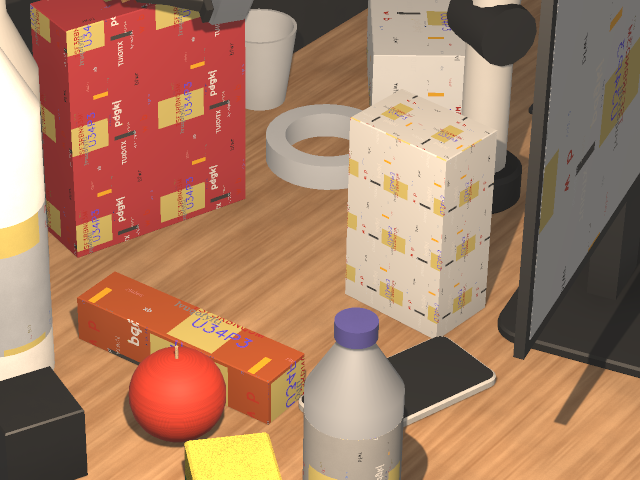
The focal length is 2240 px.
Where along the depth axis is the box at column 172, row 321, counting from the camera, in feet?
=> 5.7 feet
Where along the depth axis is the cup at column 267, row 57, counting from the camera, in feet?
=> 6.8 feet
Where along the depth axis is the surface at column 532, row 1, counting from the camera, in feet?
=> 7.5 feet
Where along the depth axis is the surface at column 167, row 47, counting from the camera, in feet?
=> 6.0 feet
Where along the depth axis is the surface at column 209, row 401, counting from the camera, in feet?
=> 5.4 feet
